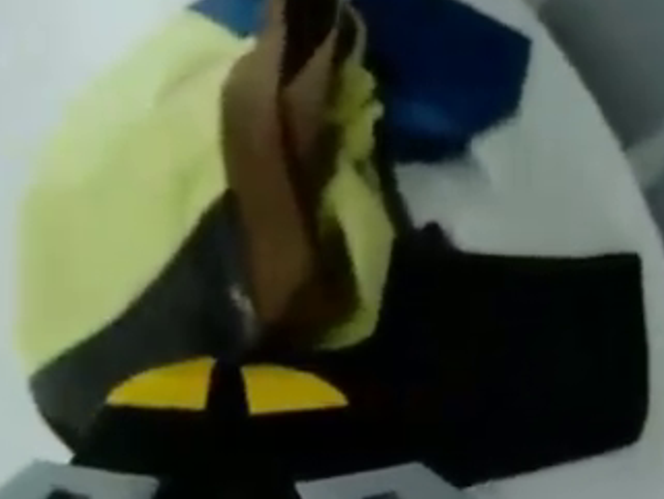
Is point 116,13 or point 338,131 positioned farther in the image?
point 116,13

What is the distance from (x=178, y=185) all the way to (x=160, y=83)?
47 mm

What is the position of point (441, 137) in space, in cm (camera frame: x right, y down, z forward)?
(4.7, -4.4, 17.6)

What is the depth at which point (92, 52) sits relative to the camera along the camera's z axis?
0.227 metres

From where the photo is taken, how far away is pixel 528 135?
0.196m

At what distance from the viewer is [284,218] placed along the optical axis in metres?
0.124

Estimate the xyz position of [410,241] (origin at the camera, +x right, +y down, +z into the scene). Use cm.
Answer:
(3.3, -0.3, 18.1)

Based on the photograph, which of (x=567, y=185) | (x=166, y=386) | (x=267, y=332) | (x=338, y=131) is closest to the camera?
(x=166, y=386)

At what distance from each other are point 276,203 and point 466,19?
168mm

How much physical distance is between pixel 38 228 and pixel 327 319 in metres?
0.106

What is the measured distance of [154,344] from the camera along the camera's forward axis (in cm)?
11.9

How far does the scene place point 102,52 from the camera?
0.741 ft

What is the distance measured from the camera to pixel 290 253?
4.86 inches

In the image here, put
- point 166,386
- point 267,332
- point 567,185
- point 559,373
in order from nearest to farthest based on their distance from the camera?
point 166,386, point 267,332, point 559,373, point 567,185

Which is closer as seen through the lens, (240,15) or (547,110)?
(240,15)

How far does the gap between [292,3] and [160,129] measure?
0.074 metres

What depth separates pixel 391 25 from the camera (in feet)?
0.681

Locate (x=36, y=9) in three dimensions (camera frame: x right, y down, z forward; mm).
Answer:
(-223, -184, 246)

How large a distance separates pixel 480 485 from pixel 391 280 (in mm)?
98

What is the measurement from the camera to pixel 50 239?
129mm

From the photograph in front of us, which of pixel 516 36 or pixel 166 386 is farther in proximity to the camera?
pixel 516 36

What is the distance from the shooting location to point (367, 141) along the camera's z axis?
15.5 cm

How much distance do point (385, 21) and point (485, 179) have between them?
96mm
